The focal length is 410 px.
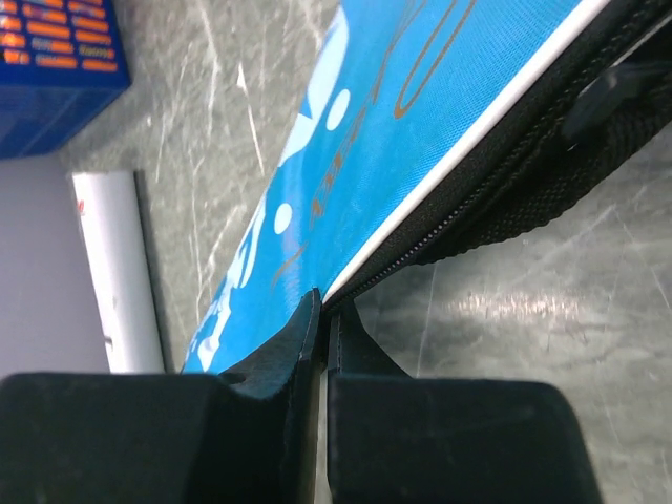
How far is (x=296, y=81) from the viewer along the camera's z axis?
0.32 metres

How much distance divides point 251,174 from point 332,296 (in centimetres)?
27.2

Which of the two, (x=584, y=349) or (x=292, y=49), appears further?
(x=292, y=49)

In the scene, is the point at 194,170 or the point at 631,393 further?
the point at 194,170

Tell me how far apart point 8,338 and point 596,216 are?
807 millimetres

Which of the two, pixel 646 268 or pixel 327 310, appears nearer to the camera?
pixel 327 310

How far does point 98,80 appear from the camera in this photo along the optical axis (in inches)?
17.61

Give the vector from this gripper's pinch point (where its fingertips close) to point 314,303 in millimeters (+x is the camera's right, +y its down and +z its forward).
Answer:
(-4, -2, -21)

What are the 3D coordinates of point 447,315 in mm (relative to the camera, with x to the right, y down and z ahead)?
(68, 43, 271)

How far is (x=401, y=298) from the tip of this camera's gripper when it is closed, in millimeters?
151

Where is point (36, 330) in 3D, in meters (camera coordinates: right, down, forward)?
(-0.507, 0.132, 0.671)

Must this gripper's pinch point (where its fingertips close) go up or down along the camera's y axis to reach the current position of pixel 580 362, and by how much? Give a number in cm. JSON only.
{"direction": "down", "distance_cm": 4.3}

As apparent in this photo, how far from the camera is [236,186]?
0.39 meters

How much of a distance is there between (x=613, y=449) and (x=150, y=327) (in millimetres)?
512

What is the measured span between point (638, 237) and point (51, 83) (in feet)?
1.69

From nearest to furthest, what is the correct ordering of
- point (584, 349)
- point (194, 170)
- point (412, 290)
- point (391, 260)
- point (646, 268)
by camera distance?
1. point (391, 260)
2. point (646, 268)
3. point (584, 349)
4. point (412, 290)
5. point (194, 170)

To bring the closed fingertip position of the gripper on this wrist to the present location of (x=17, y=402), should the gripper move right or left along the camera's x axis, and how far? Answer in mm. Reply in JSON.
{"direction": "left", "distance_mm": 20}

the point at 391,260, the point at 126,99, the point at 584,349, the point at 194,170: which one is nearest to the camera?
the point at 391,260

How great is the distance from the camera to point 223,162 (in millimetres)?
395

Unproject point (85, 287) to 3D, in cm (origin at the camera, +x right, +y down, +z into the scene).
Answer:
(-46.1, 6.6, 72.7)

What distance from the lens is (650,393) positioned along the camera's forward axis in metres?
0.20

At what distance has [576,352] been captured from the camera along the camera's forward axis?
8.82 inches

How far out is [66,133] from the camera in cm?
59.9

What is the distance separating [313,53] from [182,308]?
0.35 meters

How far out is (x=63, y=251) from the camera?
0.71 meters

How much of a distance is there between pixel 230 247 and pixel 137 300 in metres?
0.19

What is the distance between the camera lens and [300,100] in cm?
31.7
